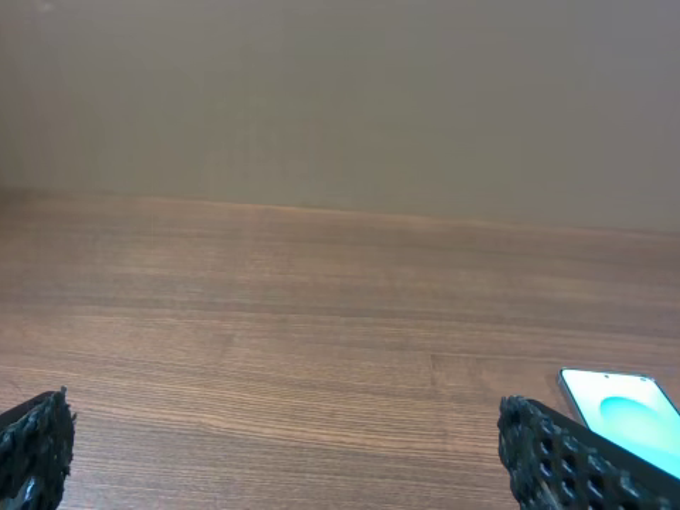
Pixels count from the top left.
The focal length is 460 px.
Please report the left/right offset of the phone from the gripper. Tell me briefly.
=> 234 mm to the right, roughly.
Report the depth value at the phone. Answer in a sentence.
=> The phone sits about 323 mm away.
